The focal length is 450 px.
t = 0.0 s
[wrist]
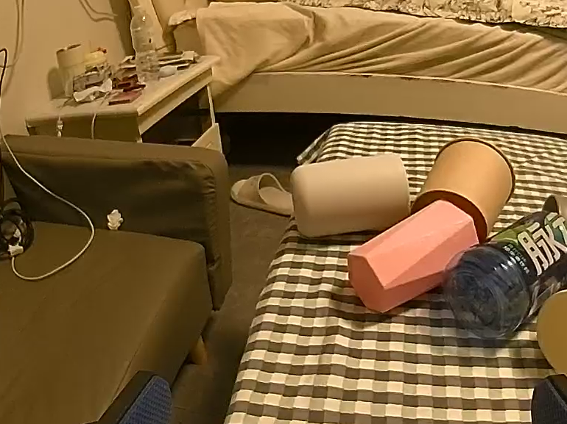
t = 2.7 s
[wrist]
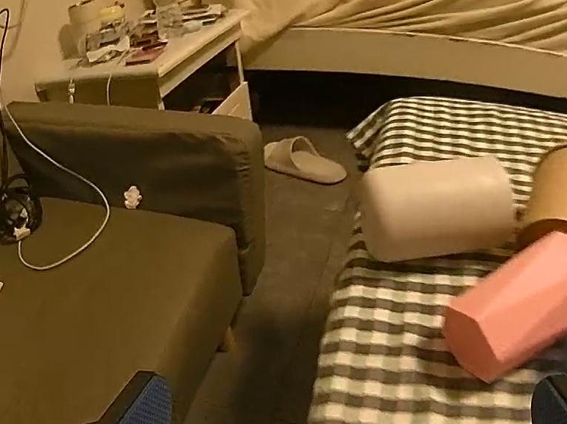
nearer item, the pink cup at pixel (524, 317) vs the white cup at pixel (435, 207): The pink cup.
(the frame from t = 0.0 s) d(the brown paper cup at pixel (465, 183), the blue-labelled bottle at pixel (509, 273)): 10.8 centimeters.
